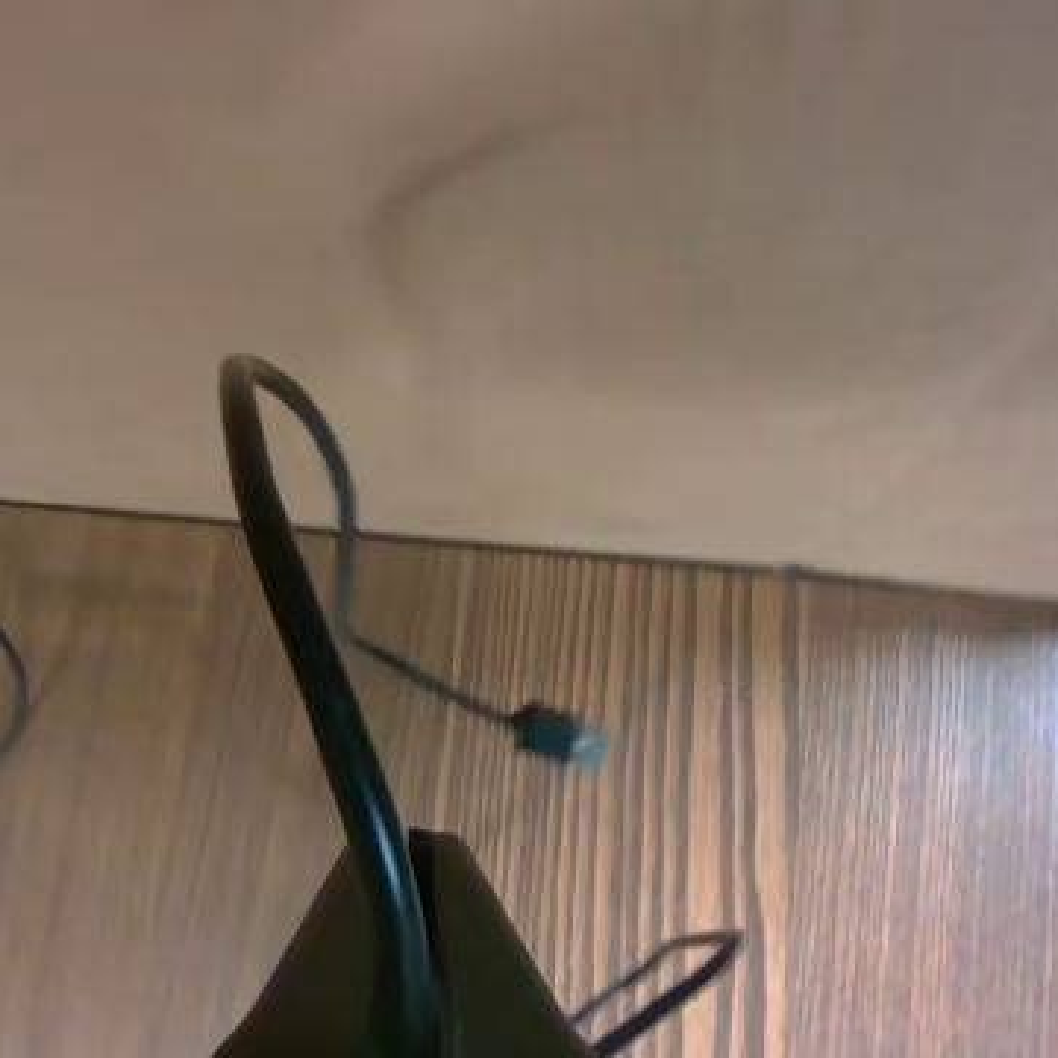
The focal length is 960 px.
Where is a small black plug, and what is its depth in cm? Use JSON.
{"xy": [553, 736], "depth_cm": 41.2}
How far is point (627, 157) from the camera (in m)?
0.131
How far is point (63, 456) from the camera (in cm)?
36.3
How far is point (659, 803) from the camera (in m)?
0.398
